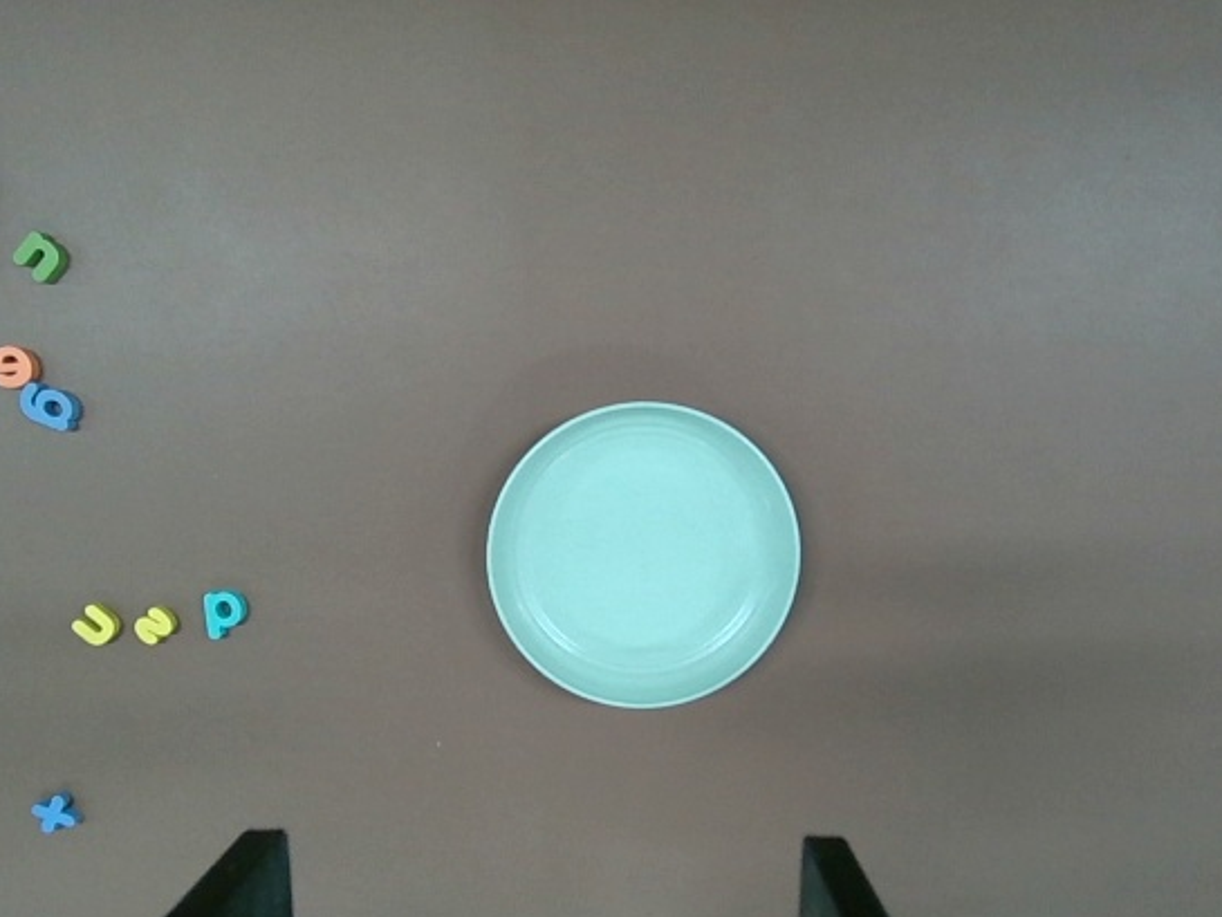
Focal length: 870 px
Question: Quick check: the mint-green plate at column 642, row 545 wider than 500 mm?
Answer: No

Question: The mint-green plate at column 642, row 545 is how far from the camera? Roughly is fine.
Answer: 568 mm

